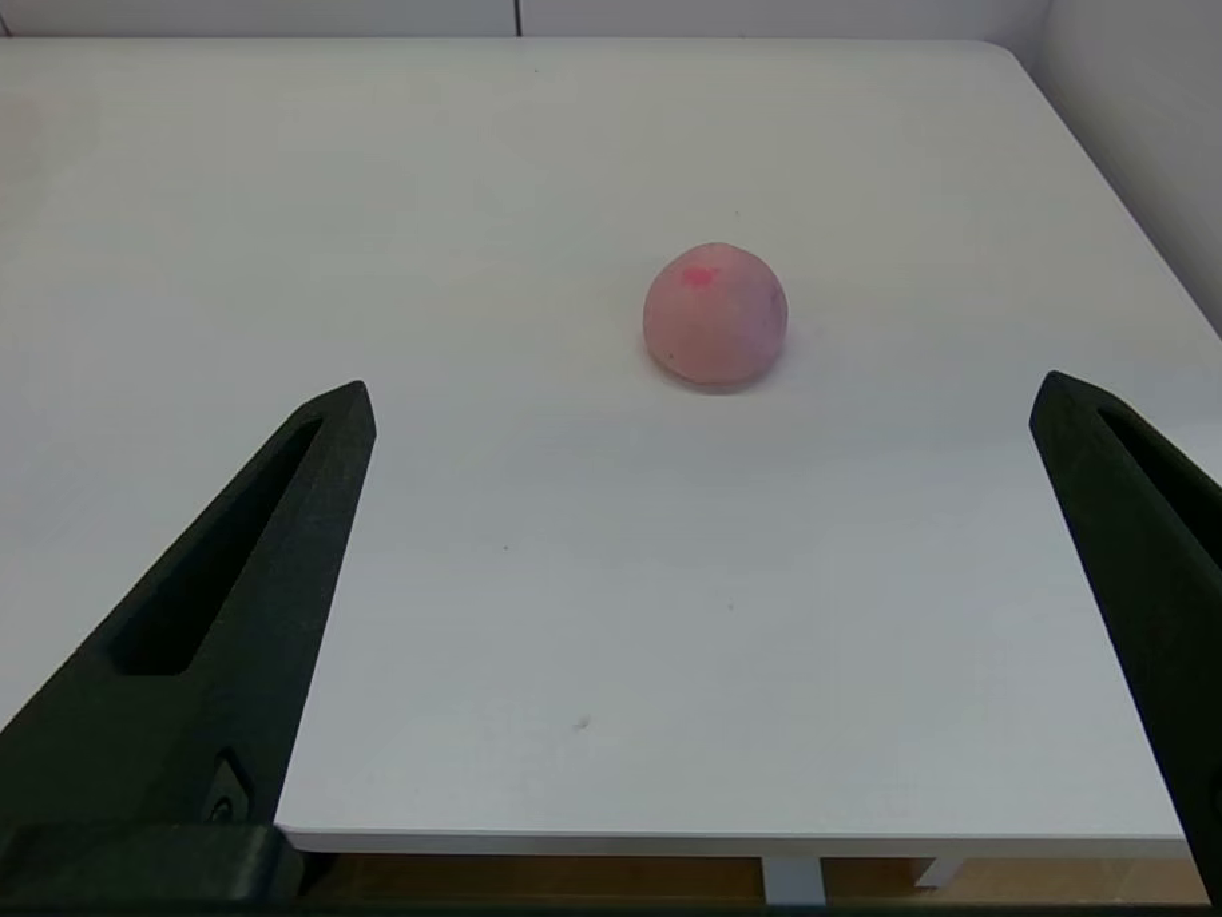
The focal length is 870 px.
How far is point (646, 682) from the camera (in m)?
0.282
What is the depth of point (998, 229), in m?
0.480
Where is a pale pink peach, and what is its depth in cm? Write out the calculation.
Location: (718, 300)
Opposite edges: (703, 384), (727, 244)
Size in pixels = sqrt((727 - 703)**2 + (384 - 244)**2) = 142 px
Actual size ~ 6.0 cm
Distance = focal length * actual size / size in pixels = 870 * 6.0 / 142 = 36.8 cm
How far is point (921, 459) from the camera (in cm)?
35.4
